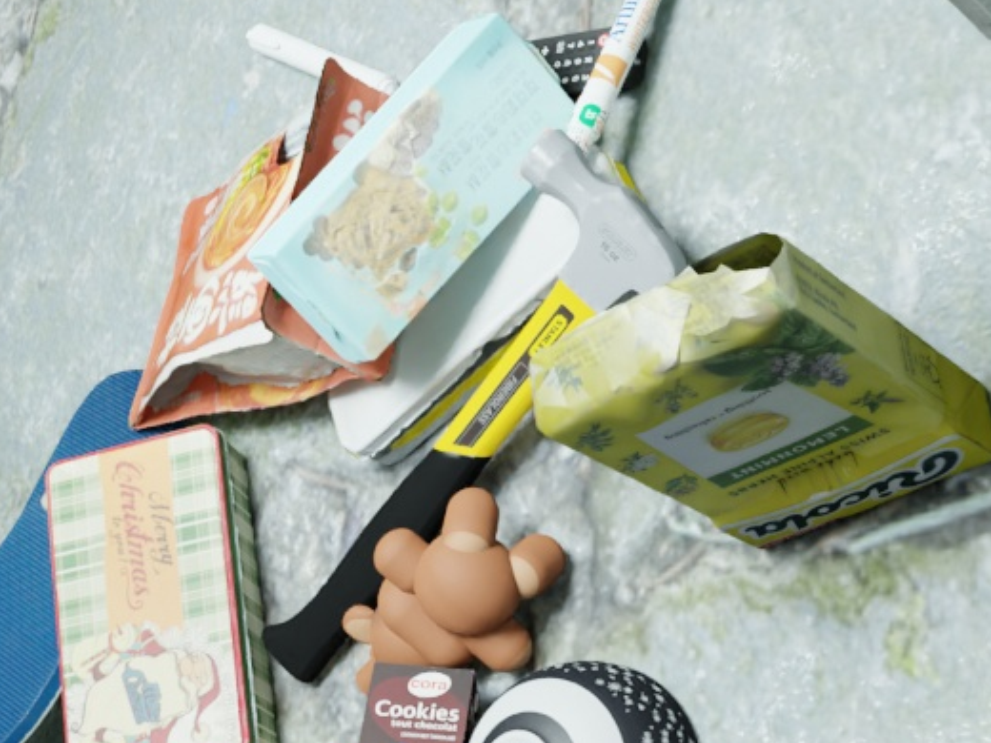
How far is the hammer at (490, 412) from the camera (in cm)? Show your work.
Edges: (644, 203), (264, 635)
Real size across the line of sight ≈ 29.4 cm
Size in pixels = sqrt((644 - 264)^2 + (635 - 203)^2) = 575 px
Focal length ≈ 1750 px
Distance from the camera = focal length * real size / size in pixels = 1750 * 29.4 / 575 = 89.5 cm
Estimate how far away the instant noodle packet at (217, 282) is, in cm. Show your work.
Edges: (326, 59), (324, 393)
Real size across the line of sight ≈ 19.2 cm
Size in pixels = sqrt((326 - 324)^2 + (393 - 59)^2) = 334 px
Distance from the camera = focal length * real size / size in pixels = 1750 * 19.2 / 334 = 100.6 cm
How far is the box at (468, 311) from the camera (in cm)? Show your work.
Edges: (575, 216), (345, 450)
Real size across the line of sight ≈ 17.1 cm
Size in pixels = sqrt((575 - 345)^2 + (450 - 216)^2) = 328 px
Distance from the camera = focal length * real size / size in pixels = 1750 * 17.1 / 328 = 91.2 cm
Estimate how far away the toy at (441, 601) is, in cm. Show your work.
Edges: (372, 563), (567, 563)
Real size across the line of sight ≈ 9.9 cm
Size in pixels = 567 - 372 = 195 px
Distance from the camera = focal length * real size / size in pixels = 1750 * 9.9 / 195 = 88.8 cm
